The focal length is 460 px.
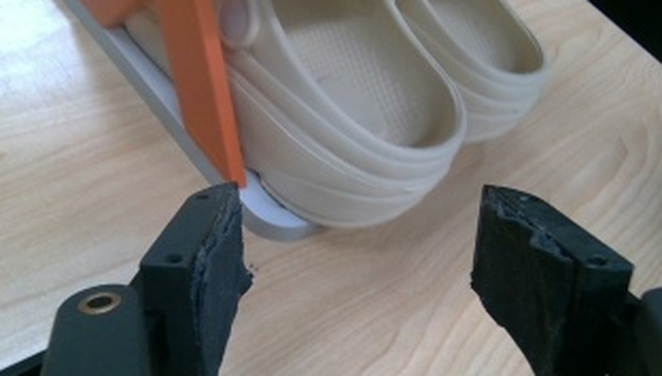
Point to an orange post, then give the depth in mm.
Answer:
(202, 75), 180 mm

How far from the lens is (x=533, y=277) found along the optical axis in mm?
85

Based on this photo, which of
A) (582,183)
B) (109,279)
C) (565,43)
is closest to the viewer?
(109,279)

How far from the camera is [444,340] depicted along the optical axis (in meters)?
0.209

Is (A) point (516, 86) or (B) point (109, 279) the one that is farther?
(A) point (516, 86)

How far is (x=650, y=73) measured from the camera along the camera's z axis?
19.14 inches

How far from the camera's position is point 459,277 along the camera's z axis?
0.235 meters

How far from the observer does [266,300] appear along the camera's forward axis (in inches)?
7.40

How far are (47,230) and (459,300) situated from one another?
184 mm

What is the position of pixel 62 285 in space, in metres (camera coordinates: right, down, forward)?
(-0.098, 0.035, 0.162)

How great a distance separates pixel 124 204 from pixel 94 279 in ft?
0.114

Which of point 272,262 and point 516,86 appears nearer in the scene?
point 272,262

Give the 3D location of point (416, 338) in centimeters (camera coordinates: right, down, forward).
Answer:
(3.8, 6.8, 20.5)

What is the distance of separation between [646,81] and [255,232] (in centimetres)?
45.1

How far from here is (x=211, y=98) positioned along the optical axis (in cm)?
18.2

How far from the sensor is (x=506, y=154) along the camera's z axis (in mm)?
313

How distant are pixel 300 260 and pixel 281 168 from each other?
4.3cm

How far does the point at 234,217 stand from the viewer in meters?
0.097
